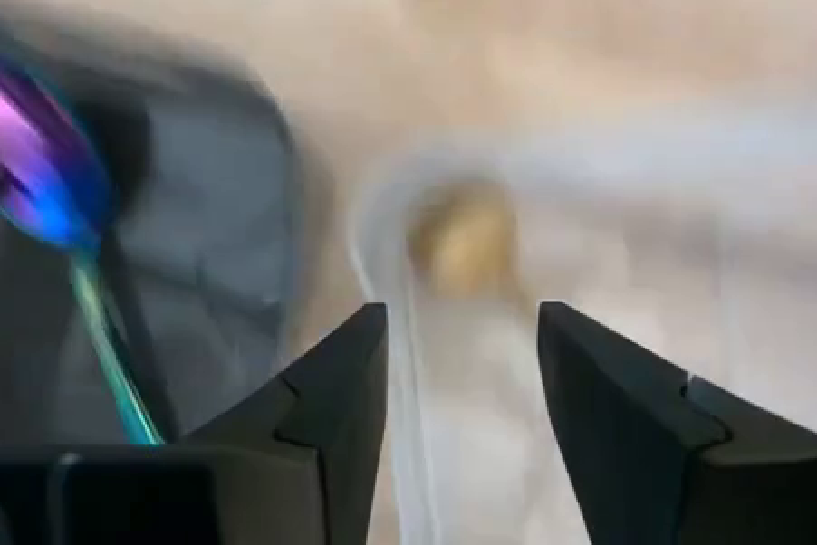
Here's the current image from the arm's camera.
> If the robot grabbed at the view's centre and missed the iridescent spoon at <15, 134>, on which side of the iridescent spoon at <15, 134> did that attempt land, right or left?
right
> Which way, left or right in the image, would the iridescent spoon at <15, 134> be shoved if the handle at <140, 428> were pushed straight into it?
left
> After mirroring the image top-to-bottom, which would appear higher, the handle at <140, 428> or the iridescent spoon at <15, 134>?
the handle
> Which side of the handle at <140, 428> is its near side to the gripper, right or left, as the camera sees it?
right
